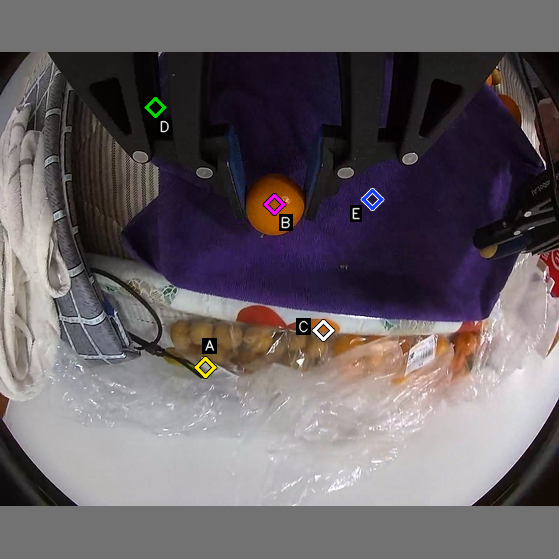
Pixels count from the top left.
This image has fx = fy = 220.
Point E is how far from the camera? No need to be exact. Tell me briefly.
Point E sits about 13 cm away.
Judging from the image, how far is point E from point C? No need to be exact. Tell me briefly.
Roughly 11 cm.
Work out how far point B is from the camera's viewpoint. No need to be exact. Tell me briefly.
Its depth is about 10 cm.
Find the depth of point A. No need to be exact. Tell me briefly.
The depth is 18 cm.
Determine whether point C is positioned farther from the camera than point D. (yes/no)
Yes.
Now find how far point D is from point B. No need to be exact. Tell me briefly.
7 cm
